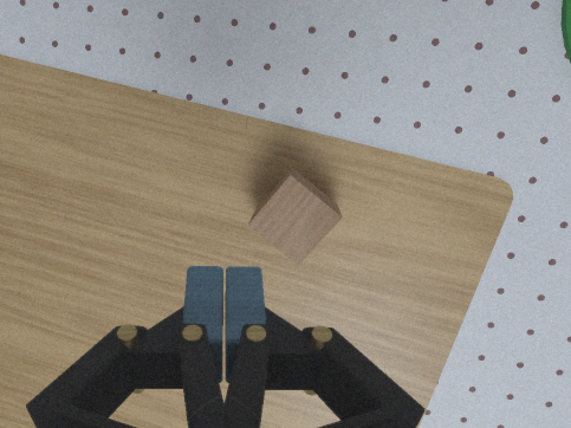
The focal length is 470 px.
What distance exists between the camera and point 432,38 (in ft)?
0.759

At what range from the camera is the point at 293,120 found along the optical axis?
24.0 cm

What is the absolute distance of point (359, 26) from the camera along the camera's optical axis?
23.1 centimetres

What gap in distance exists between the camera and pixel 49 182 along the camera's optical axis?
0.250m

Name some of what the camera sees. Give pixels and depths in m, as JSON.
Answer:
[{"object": "cube", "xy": [296, 216], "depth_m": 0.219}]

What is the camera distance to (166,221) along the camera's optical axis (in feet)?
0.829

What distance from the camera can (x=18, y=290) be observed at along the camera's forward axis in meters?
0.265

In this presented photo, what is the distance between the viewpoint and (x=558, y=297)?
255mm

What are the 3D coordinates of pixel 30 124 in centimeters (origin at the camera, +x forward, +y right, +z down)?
(24.4, -14.2, -5.0)

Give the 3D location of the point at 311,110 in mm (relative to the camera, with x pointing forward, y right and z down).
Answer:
(239, 11, -51)

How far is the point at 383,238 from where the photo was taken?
0.823 feet
